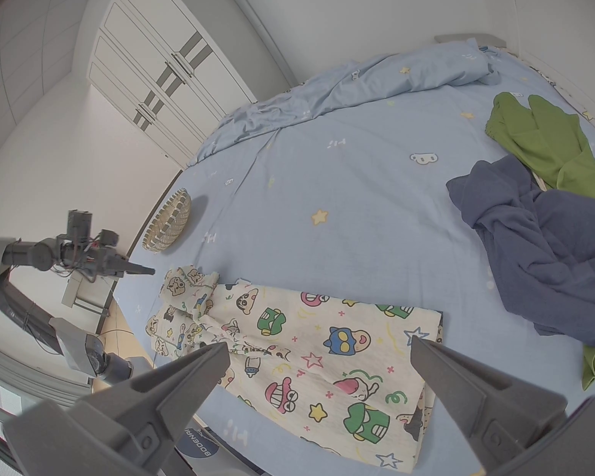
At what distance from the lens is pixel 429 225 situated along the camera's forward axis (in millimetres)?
248

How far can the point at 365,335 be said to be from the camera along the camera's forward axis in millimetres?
214

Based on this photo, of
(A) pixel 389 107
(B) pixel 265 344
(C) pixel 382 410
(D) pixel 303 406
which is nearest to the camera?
(C) pixel 382 410

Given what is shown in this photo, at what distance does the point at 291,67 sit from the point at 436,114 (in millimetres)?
1544

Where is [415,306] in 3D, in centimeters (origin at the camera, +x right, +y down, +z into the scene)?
(14.3, 8.3, 20.6)

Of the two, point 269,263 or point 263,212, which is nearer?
point 269,263

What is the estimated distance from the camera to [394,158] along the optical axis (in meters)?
0.352

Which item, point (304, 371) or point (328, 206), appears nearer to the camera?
point (304, 371)

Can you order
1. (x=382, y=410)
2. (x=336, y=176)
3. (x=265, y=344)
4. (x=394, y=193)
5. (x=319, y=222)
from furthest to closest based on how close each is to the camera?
1. (x=336, y=176)
2. (x=319, y=222)
3. (x=394, y=193)
4. (x=265, y=344)
5. (x=382, y=410)

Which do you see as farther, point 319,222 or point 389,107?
point 389,107

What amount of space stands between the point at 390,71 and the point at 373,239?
59.4 centimetres

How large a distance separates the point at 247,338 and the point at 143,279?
2.293 feet

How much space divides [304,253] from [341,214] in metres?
0.094

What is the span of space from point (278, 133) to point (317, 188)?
1.426 feet

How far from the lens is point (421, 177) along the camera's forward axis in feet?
0.981

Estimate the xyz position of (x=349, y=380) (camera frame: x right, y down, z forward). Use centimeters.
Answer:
(5.4, 15.2, 17.5)

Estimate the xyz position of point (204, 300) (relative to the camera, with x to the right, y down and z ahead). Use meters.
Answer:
(-0.188, 0.123, 0.367)

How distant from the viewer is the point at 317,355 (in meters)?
0.214

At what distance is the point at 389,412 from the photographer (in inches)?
5.60

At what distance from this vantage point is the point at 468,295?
17.6 cm

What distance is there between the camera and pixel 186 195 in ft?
2.148

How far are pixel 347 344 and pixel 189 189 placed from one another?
1.011 meters

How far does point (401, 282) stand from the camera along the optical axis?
0.231 m
